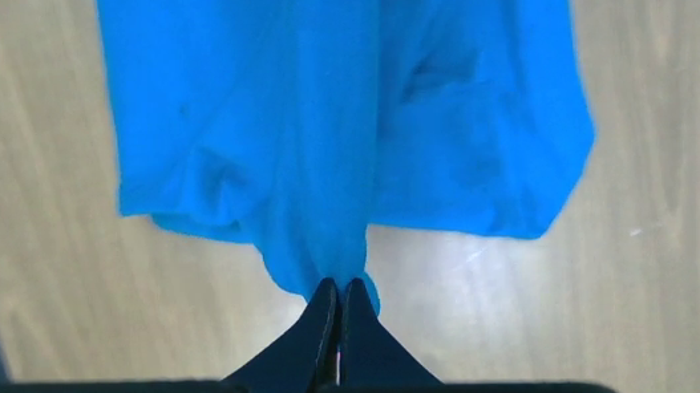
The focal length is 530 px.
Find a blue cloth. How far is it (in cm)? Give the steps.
Location: (429, 92)
Edges: (110, 98), (583, 98)
Size in pixels = 583 - 110 = 473 px
True size ~ 24.0 cm
Depth = focal length * true size / size in pixels = 530 * 24.0 / 473 = 26.9 cm
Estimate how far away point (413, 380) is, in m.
0.080
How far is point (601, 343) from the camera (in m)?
0.295
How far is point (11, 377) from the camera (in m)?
0.322
